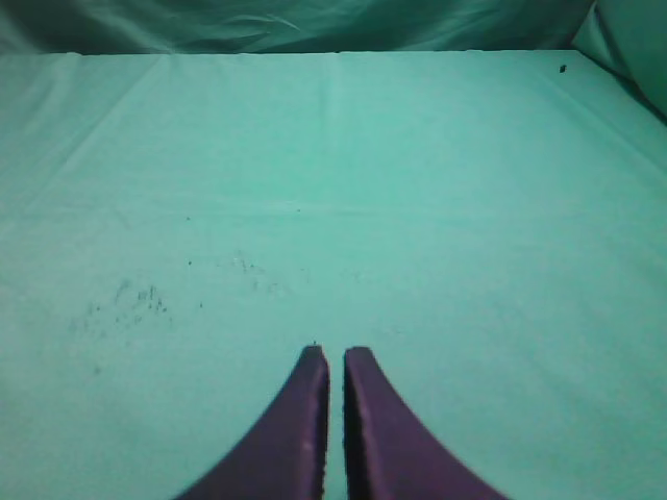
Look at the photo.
The distance between the camera and the spot at [242, 302] comes out to 32.1 cm.
The range from the camera to the spot at [384, 188] is 41.4 cm.
Out of the spot at [409, 39] and the table at [417, 209], closest to the camera is the table at [417, 209].
As for the spot at [15, 185] and the spot at [370, 75], the farther away is the spot at [370, 75].
The scene depth at the spot at [587, 360] is 27.5 cm.
In the real scene, the spot at [587, 360] and the table at [417, 209] are separated by 16.0 cm, point to point.
